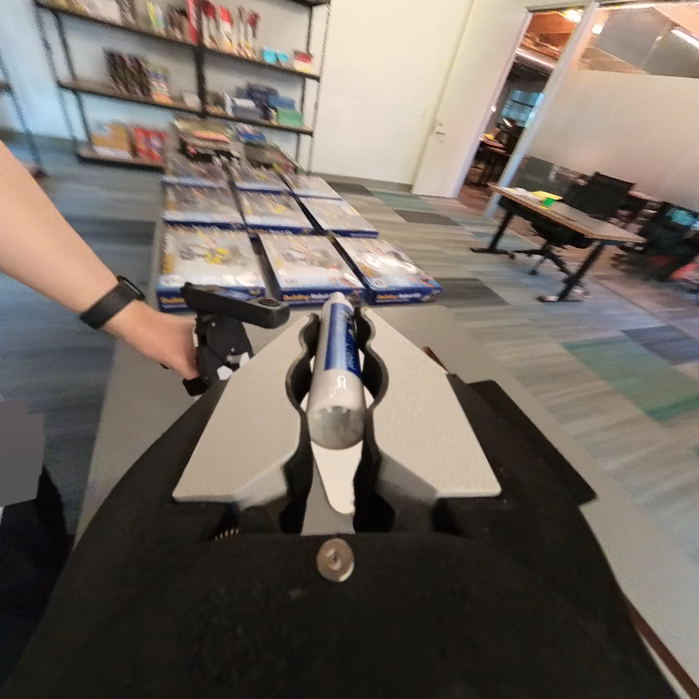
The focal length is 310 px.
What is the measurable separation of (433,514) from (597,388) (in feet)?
8.57

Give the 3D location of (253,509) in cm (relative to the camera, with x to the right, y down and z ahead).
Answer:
(-1.9, 3.1, 6.1)

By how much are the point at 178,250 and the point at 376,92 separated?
15.392 feet

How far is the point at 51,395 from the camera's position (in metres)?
1.21

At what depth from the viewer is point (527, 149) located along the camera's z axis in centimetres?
436.4

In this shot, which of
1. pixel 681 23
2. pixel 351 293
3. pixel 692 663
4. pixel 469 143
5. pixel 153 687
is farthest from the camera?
pixel 469 143

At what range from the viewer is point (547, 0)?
3.77m

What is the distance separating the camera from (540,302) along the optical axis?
2957 mm

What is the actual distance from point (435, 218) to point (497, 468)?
4.83 meters

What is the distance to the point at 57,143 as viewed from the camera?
3.30m

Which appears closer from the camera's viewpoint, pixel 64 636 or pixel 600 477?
pixel 64 636

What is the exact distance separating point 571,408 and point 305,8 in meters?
4.71

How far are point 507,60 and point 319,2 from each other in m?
2.88

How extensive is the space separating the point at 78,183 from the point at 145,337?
3.55 metres

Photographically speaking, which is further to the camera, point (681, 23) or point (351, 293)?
point (681, 23)

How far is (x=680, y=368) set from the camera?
8.457 feet

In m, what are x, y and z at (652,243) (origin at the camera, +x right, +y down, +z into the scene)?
(3.818, -1.350, 4.040)

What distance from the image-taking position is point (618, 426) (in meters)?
1.86

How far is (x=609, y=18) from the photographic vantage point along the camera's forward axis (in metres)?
3.45

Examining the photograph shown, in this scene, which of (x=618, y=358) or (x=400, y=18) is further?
(x=400, y=18)

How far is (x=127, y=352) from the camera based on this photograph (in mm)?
511

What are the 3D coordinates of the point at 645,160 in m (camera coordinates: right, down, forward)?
(3.023, -1.945, 3.254)

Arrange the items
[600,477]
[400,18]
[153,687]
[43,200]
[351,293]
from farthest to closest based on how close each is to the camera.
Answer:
[400,18] → [351,293] → [600,477] → [43,200] → [153,687]
